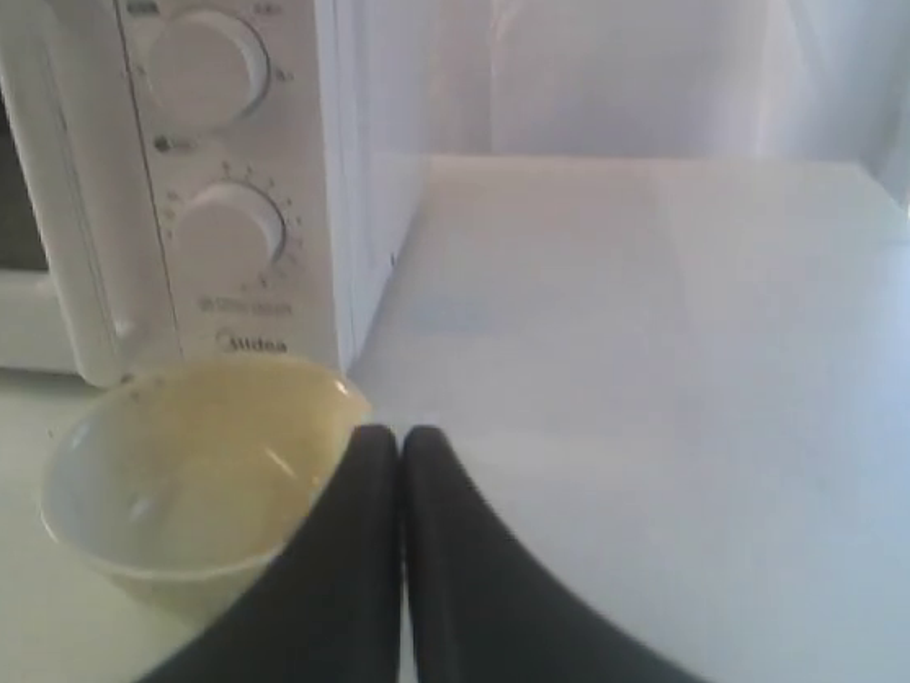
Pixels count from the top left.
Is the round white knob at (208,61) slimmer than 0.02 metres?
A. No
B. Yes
A
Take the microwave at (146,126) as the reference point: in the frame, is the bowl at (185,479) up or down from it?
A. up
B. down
B
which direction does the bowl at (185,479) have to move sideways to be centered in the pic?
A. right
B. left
A
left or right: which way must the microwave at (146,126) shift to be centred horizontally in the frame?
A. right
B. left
A
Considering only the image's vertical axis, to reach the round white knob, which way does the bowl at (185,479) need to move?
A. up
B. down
A
